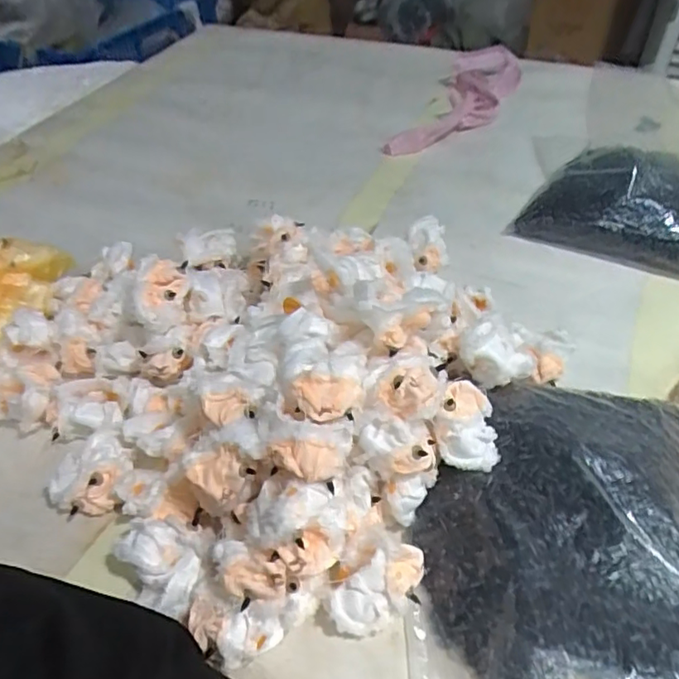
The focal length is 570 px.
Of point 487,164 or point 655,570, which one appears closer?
point 655,570

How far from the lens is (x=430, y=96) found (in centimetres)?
86.8

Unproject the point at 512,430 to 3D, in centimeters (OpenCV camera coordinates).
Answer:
(11.9, 6.3, 38.9)

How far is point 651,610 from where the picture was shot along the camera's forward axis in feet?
1.01

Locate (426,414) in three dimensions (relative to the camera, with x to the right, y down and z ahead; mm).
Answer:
(54, 47, 355)

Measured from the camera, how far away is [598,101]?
663mm

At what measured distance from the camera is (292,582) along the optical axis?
315 millimetres

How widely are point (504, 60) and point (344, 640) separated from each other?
86.3cm

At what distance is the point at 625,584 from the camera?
1.041 feet

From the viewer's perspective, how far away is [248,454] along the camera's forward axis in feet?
1.10

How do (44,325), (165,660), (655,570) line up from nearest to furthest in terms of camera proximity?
(165,660), (655,570), (44,325)

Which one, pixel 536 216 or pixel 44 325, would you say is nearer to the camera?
pixel 44 325

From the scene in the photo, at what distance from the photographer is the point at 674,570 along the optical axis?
0.32m

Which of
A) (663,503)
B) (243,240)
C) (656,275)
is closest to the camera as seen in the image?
(663,503)

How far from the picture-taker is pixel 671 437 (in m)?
0.39

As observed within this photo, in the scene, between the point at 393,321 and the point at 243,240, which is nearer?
the point at 393,321

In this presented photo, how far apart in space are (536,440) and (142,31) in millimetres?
1575

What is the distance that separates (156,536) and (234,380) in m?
0.11

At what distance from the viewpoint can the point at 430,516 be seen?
0.37 m

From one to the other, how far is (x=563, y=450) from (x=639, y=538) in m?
0.07

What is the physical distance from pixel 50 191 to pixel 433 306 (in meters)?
0.53

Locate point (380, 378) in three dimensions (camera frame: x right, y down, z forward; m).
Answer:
(0.026, 0.025, 0.354)

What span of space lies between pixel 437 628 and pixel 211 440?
176 millimetres
